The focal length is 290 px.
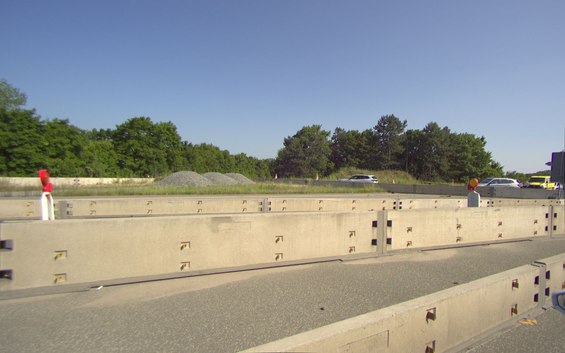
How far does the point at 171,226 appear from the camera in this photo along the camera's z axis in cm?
416

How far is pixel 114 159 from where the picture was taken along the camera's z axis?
46.6 meters

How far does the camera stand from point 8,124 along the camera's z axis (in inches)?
1290

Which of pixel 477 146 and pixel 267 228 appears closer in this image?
pixel 267 228

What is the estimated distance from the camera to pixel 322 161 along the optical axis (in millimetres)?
58639

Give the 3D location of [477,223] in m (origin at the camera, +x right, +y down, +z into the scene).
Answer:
(4.64, 1.03, 6.97)

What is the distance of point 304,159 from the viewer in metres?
53.2

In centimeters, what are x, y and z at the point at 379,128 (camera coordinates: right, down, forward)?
(1723, -868, 5280)

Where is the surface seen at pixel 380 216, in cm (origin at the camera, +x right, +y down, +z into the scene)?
(192, 72, 579)

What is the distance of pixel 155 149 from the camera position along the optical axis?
50.0 metres

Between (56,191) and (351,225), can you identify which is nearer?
(351,225)

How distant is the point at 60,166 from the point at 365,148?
5046cm

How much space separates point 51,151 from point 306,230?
4296cm

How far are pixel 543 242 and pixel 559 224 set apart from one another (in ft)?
6.76

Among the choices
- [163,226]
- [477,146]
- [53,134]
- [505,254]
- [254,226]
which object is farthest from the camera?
[477,146]

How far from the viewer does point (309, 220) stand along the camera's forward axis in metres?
5.11

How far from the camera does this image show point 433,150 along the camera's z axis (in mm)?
48780

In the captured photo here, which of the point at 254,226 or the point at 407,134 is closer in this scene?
the point at 254,226

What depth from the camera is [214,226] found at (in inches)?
173

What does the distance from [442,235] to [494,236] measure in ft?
6.14

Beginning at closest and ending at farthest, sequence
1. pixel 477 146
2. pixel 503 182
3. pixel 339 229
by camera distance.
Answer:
pixel 339 229 < pixel 503 182 < pixel 477 146

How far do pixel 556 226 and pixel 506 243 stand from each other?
8.73ft

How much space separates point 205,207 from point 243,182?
1627 centimetres
